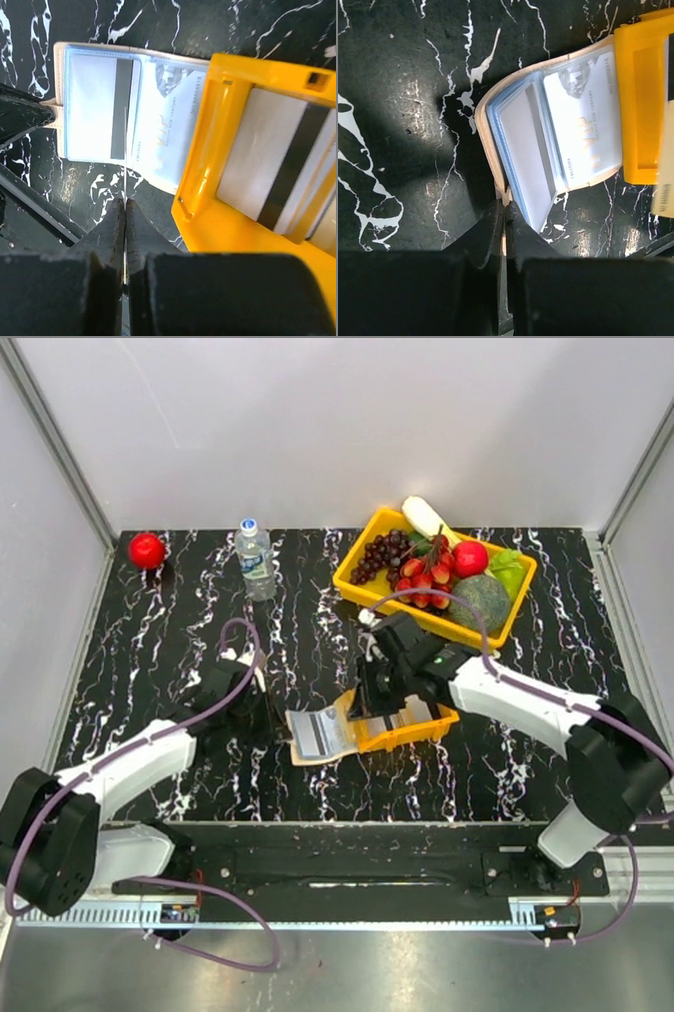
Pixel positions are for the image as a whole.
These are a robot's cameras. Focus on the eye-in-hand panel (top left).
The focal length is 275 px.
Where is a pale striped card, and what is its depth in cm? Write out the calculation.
Pixel: (95, 105)
Endpoints: (95, 161), (105, 56)
Size in the image = sqrt((105 - 95)^2 + (161 - 56)^2) = 105 px
Real size ≈ 9.4 cm
Depth = focal length * real size / size in the image = 275 * 9.4 / 105 = 24.6 cm
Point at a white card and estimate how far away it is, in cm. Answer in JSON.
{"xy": [161, 140], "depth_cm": 21.5}
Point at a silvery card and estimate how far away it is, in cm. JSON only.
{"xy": [252, 168], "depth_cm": 18.7}
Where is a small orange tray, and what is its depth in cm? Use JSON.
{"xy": [200, 147], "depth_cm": 18.2}
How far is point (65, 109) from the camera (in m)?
0.223
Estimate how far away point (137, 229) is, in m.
0.099
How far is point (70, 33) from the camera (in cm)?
24.5
